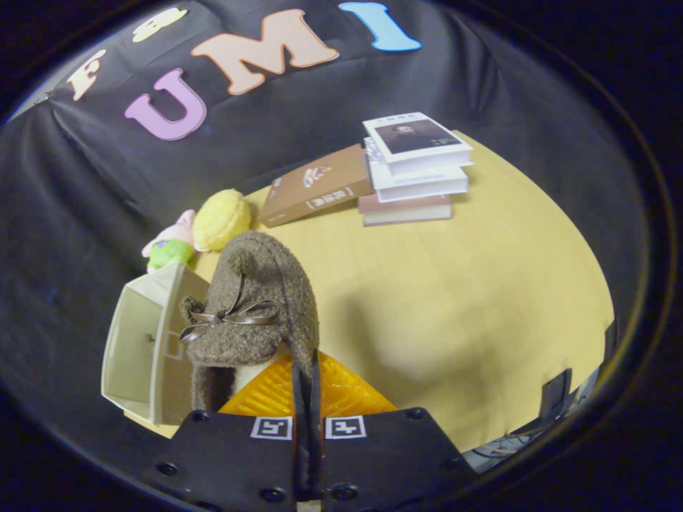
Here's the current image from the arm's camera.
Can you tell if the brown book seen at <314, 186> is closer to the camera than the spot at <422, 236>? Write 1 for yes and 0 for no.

0

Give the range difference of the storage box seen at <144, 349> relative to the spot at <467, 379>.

6.0 centimetres

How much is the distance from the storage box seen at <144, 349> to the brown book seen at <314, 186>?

52.5 centimetres

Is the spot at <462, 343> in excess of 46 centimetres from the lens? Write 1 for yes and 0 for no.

0

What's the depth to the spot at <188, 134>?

57.6 centimetres

